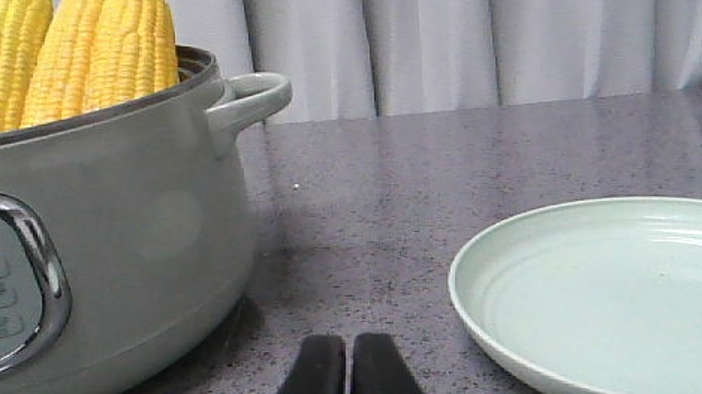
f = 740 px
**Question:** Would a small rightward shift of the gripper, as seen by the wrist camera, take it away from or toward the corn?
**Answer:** Away from.

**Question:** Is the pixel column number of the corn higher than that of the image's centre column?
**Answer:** No.

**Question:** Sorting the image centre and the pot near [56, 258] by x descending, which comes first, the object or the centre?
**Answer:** The centre.

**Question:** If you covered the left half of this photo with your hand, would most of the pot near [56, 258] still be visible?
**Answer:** No.

